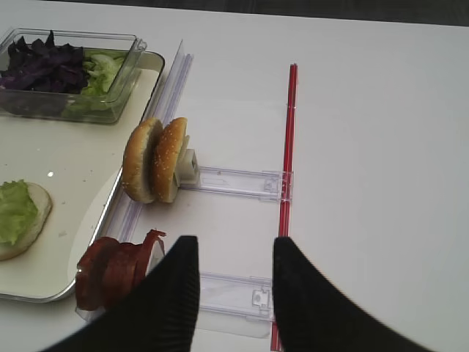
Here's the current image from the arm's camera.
Input: sideways offset the lettuce at (18, 210) vs gripper
[centimeters]
Output: 21.7 to the left
Input: How far must the jaws travel forward to reach the level of the lettuce at (18, 210) in centimeters? Just the number.
Output: 22.2
